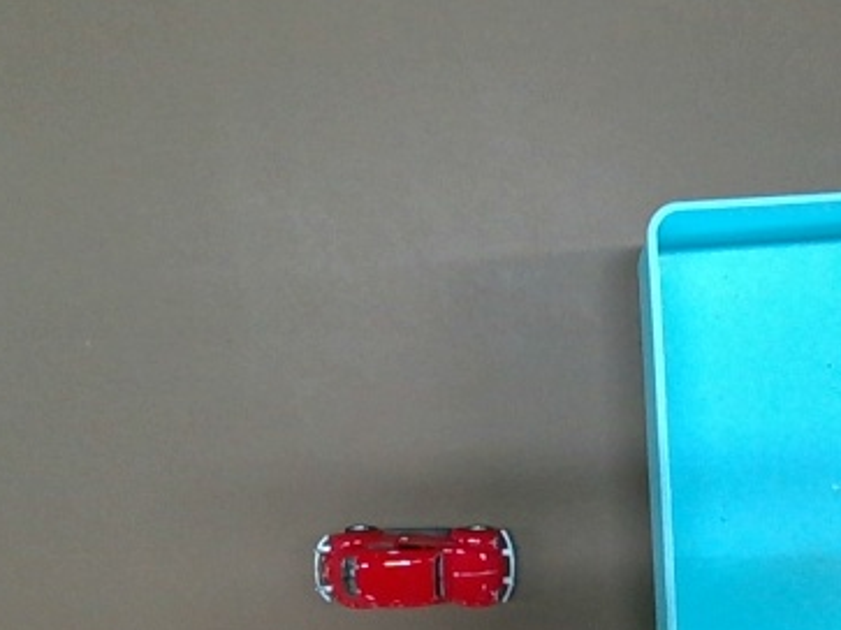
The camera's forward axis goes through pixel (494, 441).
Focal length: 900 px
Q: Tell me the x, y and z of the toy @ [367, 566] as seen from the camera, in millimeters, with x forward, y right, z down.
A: [502, -71, 70]
